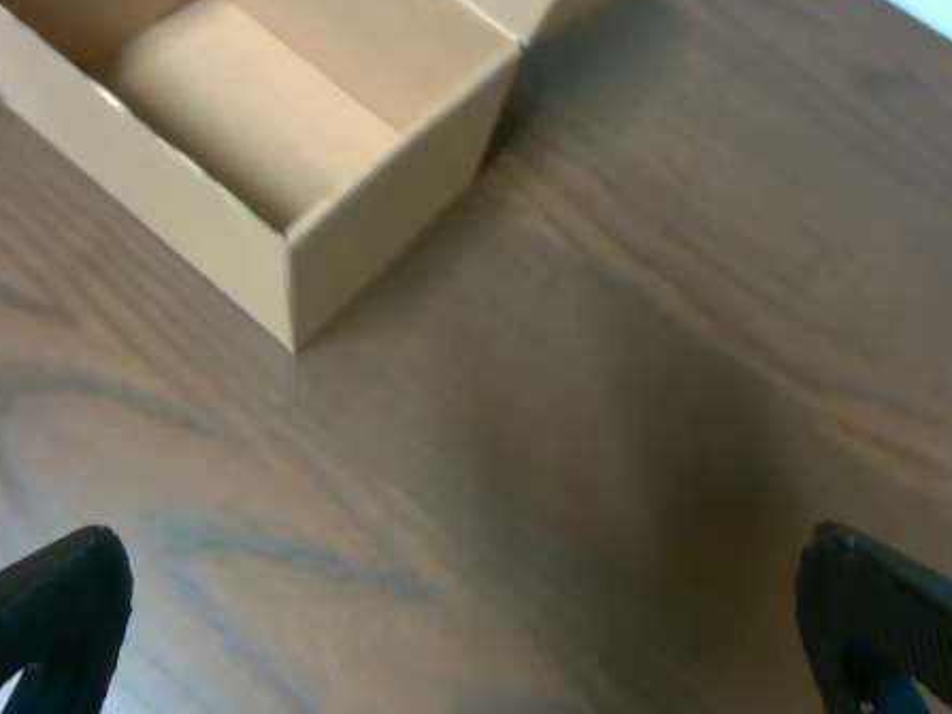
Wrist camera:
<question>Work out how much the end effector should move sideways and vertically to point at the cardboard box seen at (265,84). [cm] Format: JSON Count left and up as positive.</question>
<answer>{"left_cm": 10.5, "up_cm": 3.6}</answer>
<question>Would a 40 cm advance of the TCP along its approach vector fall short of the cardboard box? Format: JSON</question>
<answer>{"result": false}</answer>
